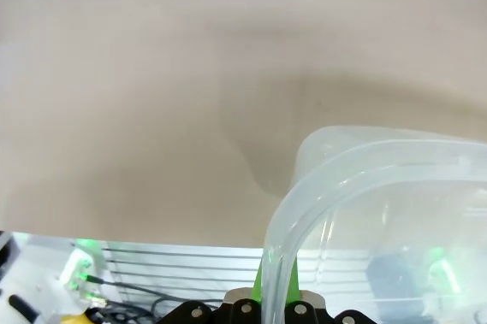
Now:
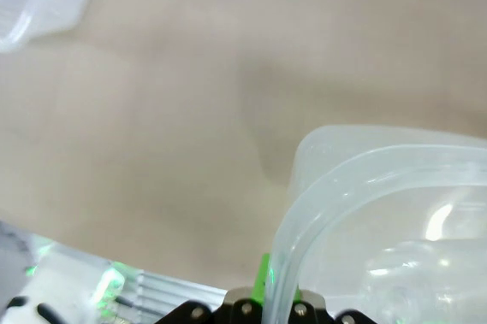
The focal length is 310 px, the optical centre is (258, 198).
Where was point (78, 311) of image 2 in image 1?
[46, 295]
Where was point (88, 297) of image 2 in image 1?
[54, 279]
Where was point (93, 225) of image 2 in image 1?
[13, 207]
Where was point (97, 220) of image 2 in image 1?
[14, 202]
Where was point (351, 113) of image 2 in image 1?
[157, 4]
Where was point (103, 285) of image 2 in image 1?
[71, 266]
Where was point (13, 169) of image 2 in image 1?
out of view
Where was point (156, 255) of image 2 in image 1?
[63, 220]
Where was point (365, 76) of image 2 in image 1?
out of view
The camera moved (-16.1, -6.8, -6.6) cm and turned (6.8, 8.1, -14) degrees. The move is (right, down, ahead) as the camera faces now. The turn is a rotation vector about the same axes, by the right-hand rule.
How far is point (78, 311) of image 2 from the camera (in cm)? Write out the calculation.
Match in image 1: (46, 295)
Lens distortion: too large to triangulate
Depth by eye ≈ 41.5 cm
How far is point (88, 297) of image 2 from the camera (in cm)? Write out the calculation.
Match in image 1: (54, 279)
Lens distortion: too large to triangulate
Depth by eye ≈ 44.6 cm
